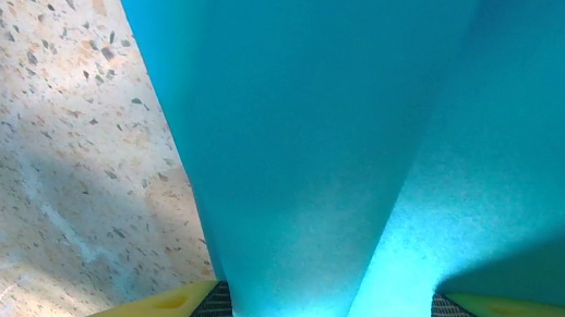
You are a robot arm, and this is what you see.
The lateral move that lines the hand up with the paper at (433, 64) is 13 millimeters right.
